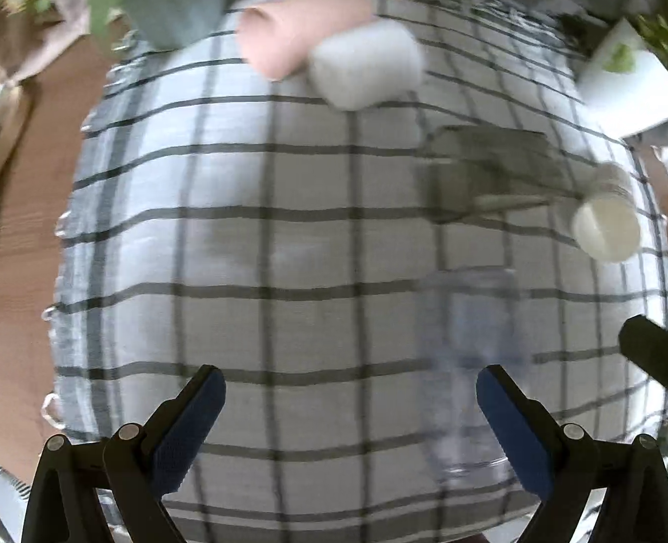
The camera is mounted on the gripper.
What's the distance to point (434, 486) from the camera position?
17 centimeters
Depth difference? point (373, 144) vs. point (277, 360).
3 centimeters
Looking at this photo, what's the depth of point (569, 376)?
20 centimeters
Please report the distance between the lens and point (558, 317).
21 centimeters
